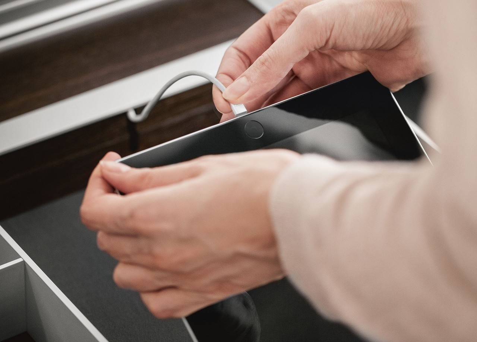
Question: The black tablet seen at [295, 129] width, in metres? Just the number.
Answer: 0.17

